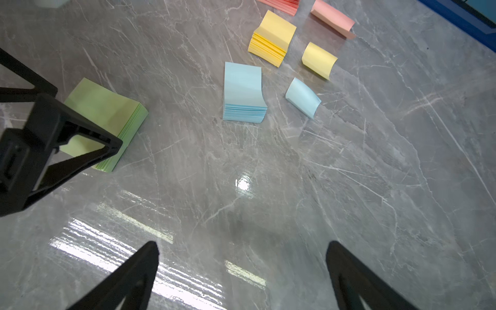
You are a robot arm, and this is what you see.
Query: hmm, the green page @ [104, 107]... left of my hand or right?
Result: left
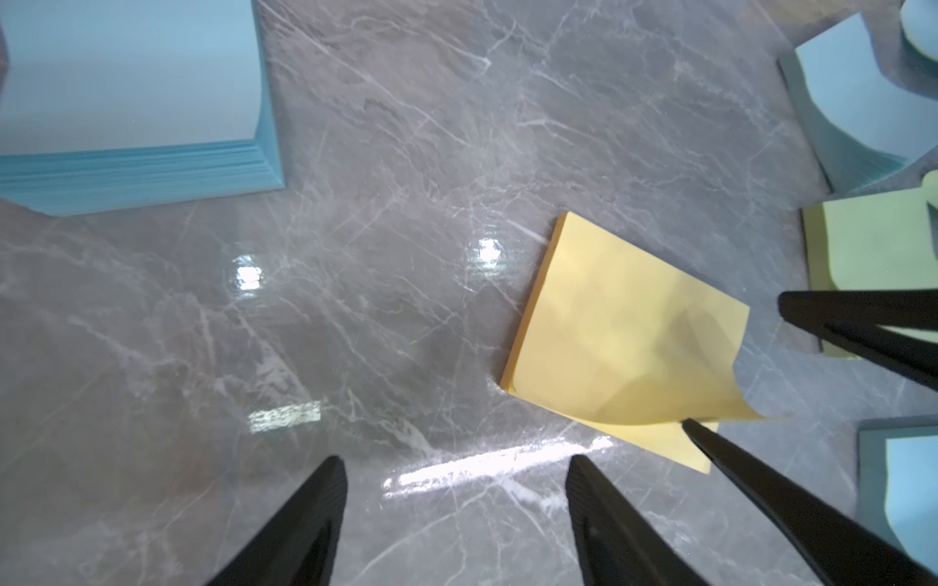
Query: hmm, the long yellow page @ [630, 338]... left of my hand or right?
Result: right
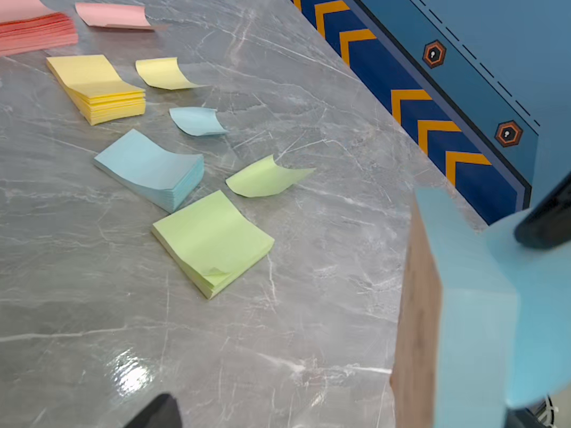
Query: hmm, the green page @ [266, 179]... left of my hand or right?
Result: left
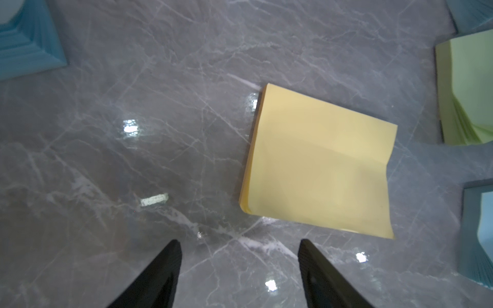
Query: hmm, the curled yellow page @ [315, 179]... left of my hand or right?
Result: right
